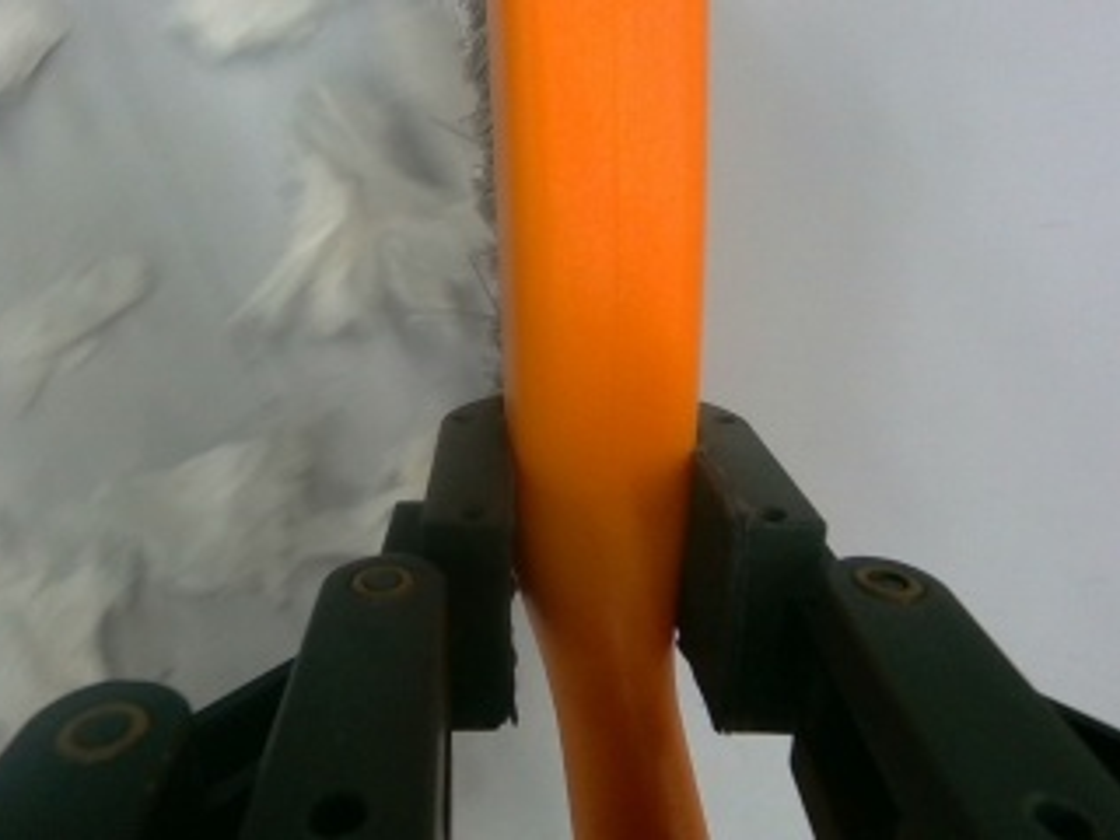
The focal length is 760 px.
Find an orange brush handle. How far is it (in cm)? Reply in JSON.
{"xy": [600, 61], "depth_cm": 7.8}
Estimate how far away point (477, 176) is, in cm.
17.9
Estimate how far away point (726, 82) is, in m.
0.185
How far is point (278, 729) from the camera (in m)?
0.054
